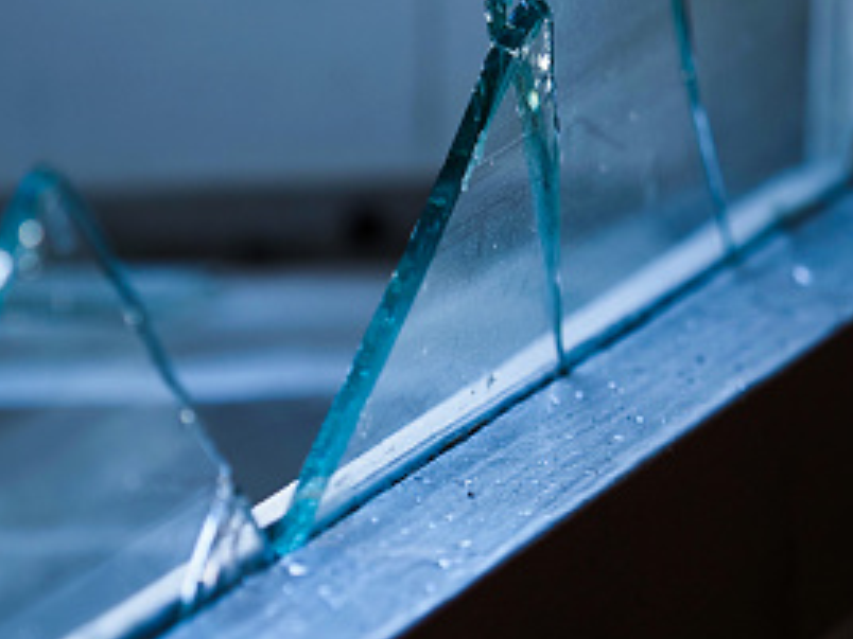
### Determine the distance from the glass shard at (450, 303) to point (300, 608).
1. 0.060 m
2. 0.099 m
1. 0.060 m

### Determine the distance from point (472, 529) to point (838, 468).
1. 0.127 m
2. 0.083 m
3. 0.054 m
1. 0.127 m

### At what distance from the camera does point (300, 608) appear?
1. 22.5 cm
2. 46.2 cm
2. 46.2 cm

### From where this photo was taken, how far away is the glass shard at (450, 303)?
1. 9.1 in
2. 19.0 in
2. 19.0 in

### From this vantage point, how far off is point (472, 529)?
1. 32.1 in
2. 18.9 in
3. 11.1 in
2. 18.9 in

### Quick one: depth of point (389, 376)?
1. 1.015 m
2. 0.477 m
2. 0.477 m

